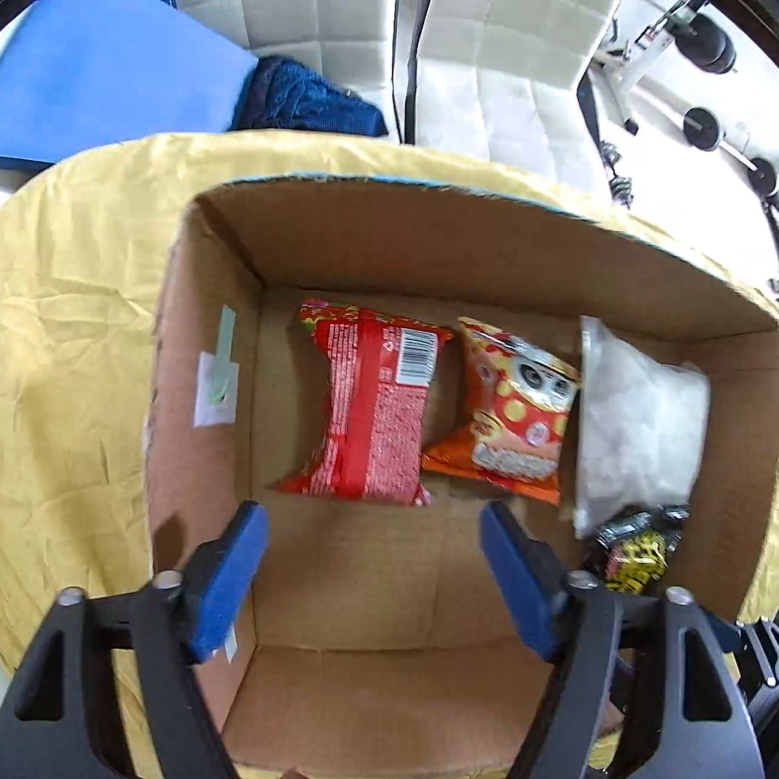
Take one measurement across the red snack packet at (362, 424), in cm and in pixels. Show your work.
Real span ≈ 9.3 cm
Edges: (353, 499), (377, 313)
Apparent span = sqrt((377 - 353)^2 + (499 - 313)^2) = 188 px
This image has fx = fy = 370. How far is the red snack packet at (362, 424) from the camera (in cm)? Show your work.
Depth = focal length * real span / apparent span = 370 * 9.3 / 188 = 18.3 cm
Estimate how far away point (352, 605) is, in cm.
19.7
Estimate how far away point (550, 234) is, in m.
0.119
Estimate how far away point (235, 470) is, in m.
0.173
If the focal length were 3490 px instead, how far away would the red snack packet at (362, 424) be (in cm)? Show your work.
Depth = focal length * real span / apparent span = 3490 * 9.3 / 188 = 172.6 cm
